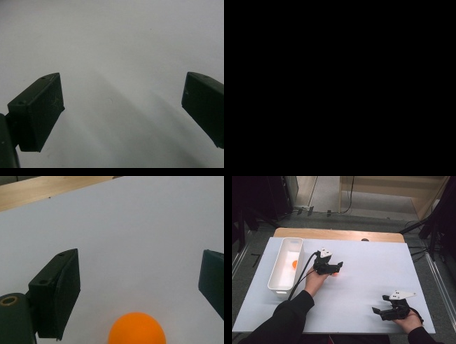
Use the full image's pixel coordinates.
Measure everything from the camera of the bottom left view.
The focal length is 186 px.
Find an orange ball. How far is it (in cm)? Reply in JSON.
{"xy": [136, 337], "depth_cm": 11.6}
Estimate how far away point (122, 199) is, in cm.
27.1
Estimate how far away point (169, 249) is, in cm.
21.6
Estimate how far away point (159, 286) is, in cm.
18.3
